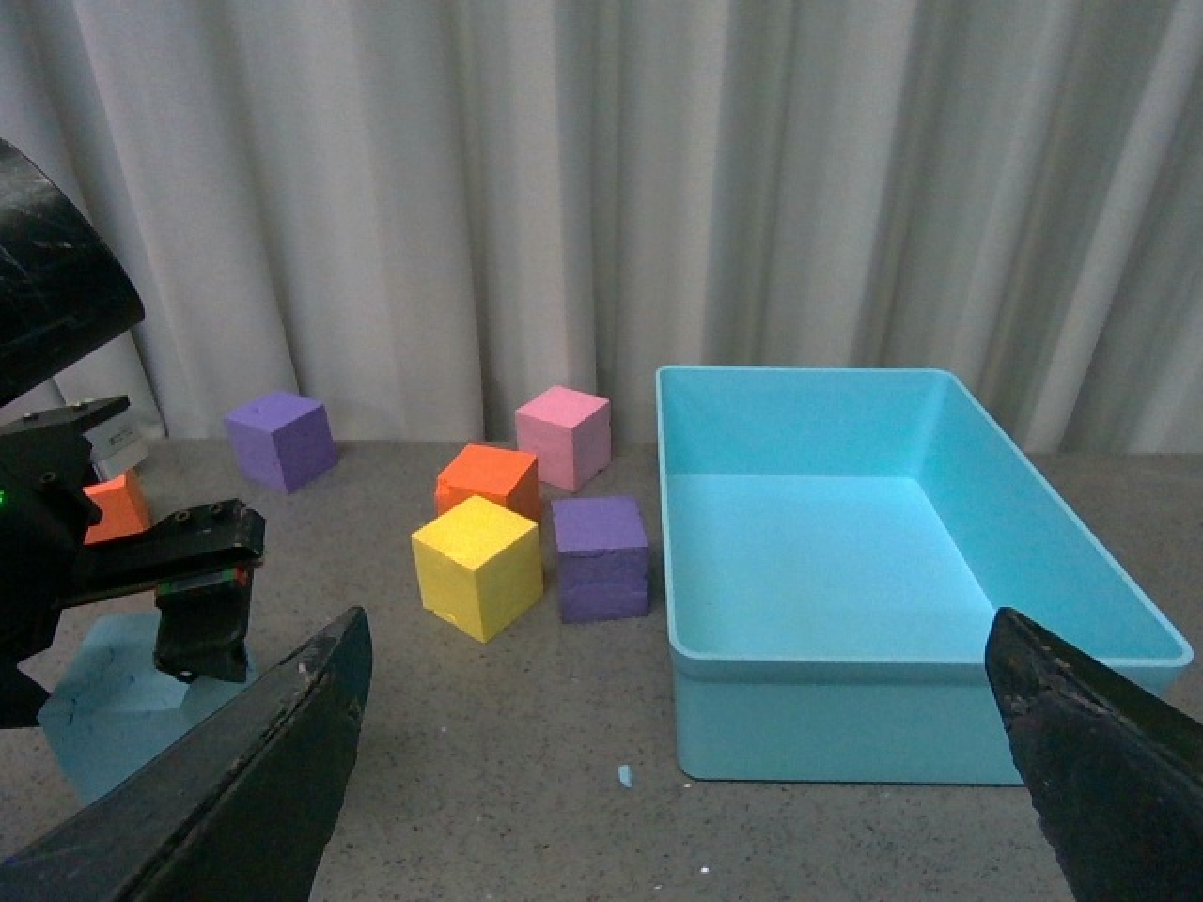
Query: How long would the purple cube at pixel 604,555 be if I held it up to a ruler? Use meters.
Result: About 0.082 m.
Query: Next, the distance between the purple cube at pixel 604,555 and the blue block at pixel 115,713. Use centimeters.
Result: About 27.0 cm.
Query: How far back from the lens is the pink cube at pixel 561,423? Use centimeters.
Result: About 62.7 cm.
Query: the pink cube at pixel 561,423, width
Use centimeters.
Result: About 8.1 cm.
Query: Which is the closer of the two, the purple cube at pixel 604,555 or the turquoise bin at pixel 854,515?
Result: The purple cube.
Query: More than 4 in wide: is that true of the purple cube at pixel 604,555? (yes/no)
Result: No.
